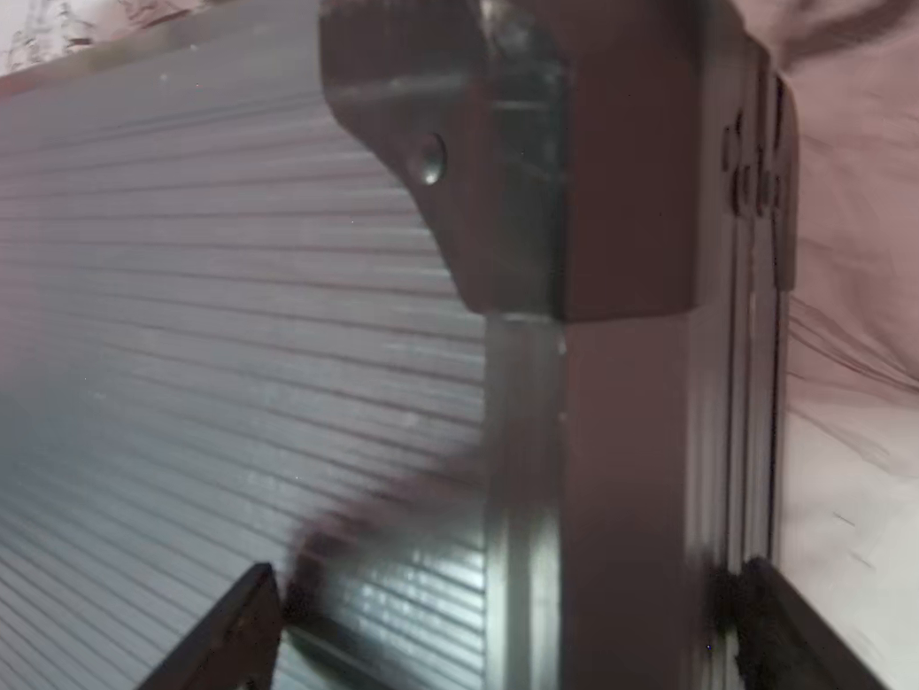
Q1. How far is the grey case near (323, 285) in front of your fingers, counting only the gripper's forward direction in mm?
A1. Approx. 16 mm.

Q2. gripper axis vs the grey case near (323, 285): inside 40 mm? Answer yes or no.
A2. no

